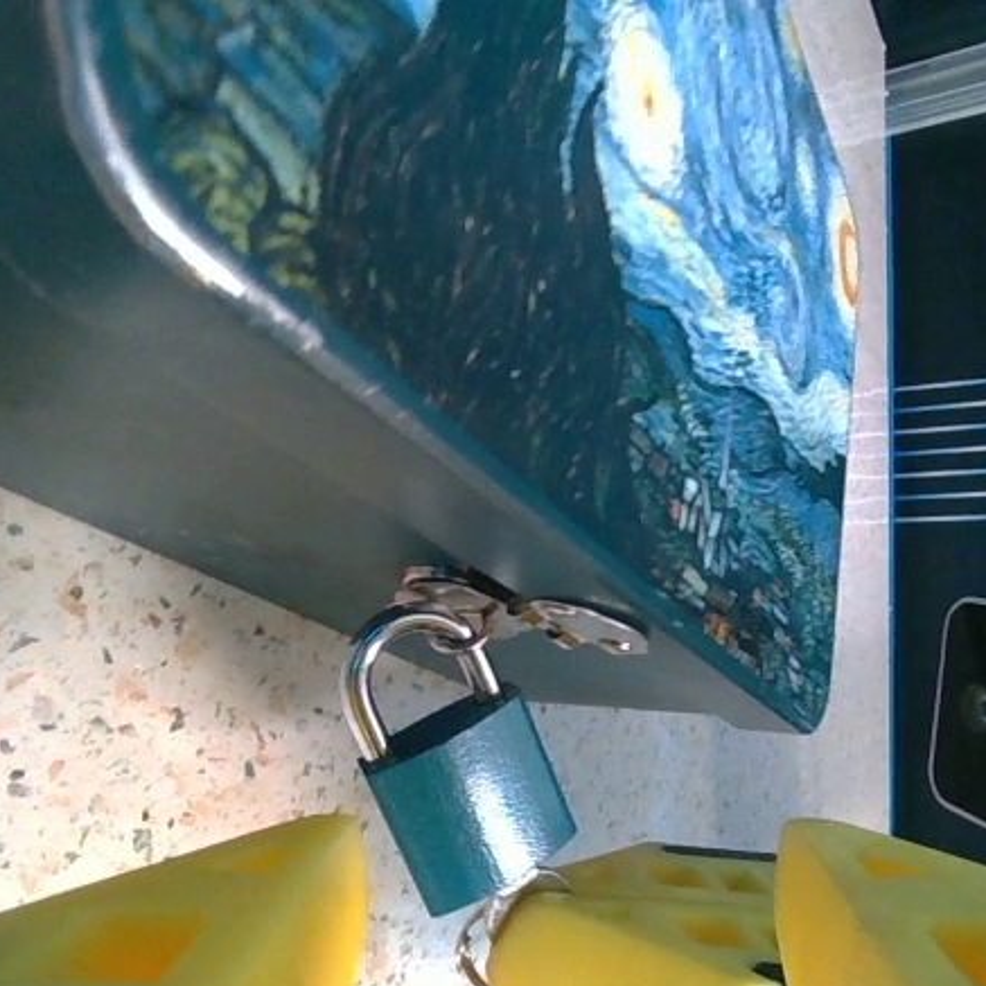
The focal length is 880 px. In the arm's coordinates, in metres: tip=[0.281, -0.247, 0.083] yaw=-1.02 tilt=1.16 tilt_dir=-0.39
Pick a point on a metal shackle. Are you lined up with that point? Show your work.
Metal shackle: pixel (400, 621)
Where the gripper would land if it went straight down: (137, 796)
Gap right in the image ≈ 0.008 m
Gap up in the image ≈ 0.026 m
Image right, in the arm's axes = (cos(yaw), sin(yaw)) = (cos(-1.02), sin(-1.02)) = (0.523, -0.852)
Image up, in the arm's axes = (-sin(yaw), cos(yaw)) = (0.852, 0.523)
Move = gap right × image right + gap up × image up = 0.008 × (0.523, -0.852) + 0.026 × (0.852, 0.523) = (0.026, 0.007) m
Target = tip + move = (0.281, -0.247) + (0.026, 0.007) = (0.307, -0.240) m
Distance to move = √(0.026² + 0.007²) = 0.027 m
Lined up (within 0.02 m)? 0.027 ≥ 0.02, so no
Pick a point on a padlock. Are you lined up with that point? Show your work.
Padlock: pixel (463, 784)
Where the gripper would land if it went straight down: (137, 796)
Gap right in the image ≈ 0.013 m
Gap up in the image ≈ 0.005 m
Image right, in the arm's axes = (cos(yaw), sin(yaw)) = (cos(-1.02), sin(-1.02)) = (0.523, -0.852)
Image up, in the arm's axes = (-sin(yaw), cos(yaw)) = (0.852, 0.523)
Move = gap right × image right + gap up × image up = 0.013 × (0.523, -0.852) + 0.005 × (0.852, 0.523) = (0.011, -0.008) m
Target = tip + move = (0.281, -0.247) + (0.011, -0.008) = (0.292, -0.255) m
Distance to move = √(0.011² + (-0.008)²) = 0.014 m
Lined up (within 0.02 m)? 0.014 < 0.02, so yes
